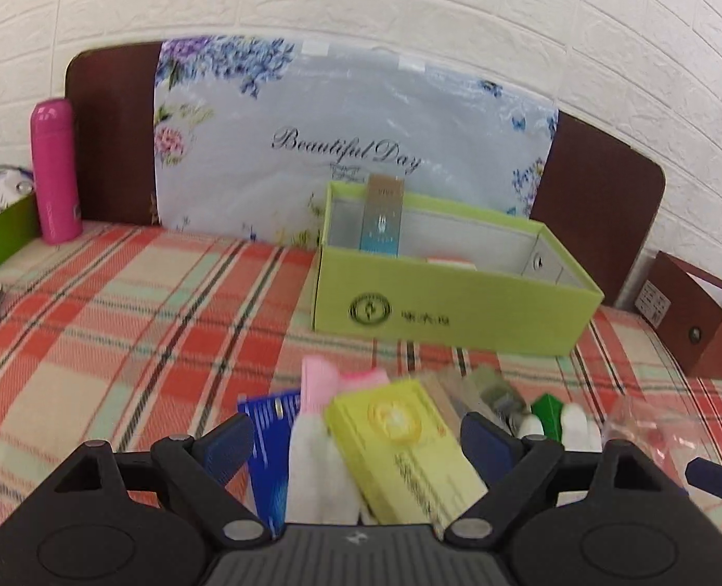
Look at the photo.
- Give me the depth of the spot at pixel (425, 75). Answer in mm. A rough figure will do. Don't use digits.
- three hundred seventy-eight millimetres
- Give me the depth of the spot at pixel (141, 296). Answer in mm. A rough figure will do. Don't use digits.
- three hundred forty-one millimetres
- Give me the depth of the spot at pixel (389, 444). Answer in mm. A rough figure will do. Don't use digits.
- one hundred ninety-nine millimetres
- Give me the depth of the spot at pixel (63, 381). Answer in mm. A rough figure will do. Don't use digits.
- two hundred thirty-five millimetres
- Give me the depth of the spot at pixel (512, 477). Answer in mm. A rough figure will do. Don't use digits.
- seventy-four millimetres
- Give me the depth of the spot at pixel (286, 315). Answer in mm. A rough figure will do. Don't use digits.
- three hundred fifty-seven millimetres
